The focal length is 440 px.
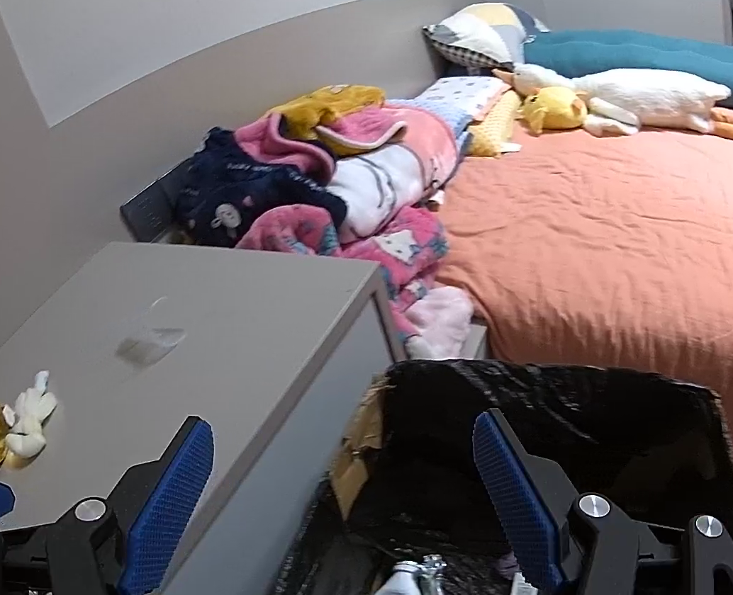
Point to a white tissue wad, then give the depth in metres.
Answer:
(32,414), 0.298 metres

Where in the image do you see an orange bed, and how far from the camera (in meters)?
(662,272), 0.654 meters

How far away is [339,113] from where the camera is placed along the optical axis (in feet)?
2.59

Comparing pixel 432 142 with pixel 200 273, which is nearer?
pixel 200 273

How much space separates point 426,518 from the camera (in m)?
0.43

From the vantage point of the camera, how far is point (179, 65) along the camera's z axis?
26.02 inches

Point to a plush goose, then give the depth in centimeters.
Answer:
(627, 98), 107.4 centimeters

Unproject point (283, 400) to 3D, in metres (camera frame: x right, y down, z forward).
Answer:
(-0.055, 0.069, 0.282)

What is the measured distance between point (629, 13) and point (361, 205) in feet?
7.88

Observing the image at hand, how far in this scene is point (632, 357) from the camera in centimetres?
61.0

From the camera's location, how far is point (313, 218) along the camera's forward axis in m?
0.56

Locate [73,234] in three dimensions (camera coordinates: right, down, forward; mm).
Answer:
(-448, -100, 556)

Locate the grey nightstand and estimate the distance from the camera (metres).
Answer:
(230, 343), 0.338 metres

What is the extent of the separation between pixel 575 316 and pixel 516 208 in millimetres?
325

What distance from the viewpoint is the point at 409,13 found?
135.7cm

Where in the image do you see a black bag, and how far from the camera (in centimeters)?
(556,392), 34.5 centimeters

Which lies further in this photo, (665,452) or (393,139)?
(393,139)

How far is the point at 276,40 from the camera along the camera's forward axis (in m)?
0.85

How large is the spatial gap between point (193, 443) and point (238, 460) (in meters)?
0.17

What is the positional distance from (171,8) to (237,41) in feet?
0.56

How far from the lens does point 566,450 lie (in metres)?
0.35

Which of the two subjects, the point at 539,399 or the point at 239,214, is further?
the point at 239,214
